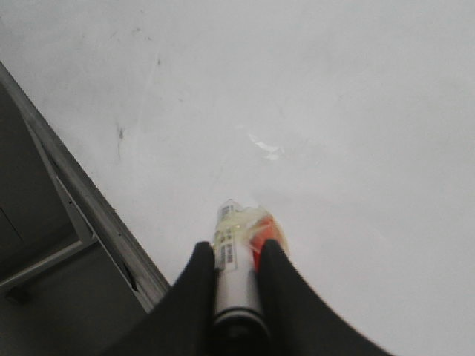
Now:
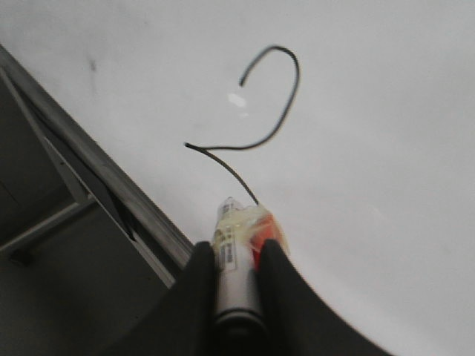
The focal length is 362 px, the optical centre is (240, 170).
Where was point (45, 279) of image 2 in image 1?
[40, 320]
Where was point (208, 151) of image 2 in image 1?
hidden
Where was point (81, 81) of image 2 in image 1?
[107, 148]
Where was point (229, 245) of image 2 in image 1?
moved
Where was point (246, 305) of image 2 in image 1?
moved
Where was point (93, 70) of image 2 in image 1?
[121, 138]
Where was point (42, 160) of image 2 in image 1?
[51, 198]
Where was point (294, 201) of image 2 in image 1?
hidden
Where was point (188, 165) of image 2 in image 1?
hidden
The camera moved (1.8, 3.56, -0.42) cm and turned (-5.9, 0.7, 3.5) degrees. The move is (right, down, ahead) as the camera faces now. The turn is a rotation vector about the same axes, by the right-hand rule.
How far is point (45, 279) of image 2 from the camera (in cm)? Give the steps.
Same point in image 1: (40, 320)
Lens distortion: small
Without the rotation = (40, 320) rotated by (5.9, -0.7, -3.5) degrees = (50, 290)
Parallax in y = 290 - 279 = 11 px
Pixels from centre = 290 - 170 = 120 px
Depth = (focal length * move down - pixels from centre * move ahead) / parallax = (362 * 3.56 - 120 * (-0.42)) / 11 = (1288.72 - (-50.4)) / 11 = 1339.12 / 11 = 121.7 cm
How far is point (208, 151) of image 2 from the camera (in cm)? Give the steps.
Same point in image 1: hidden, so can't triangulate
Depth ≈ 26.4 cm
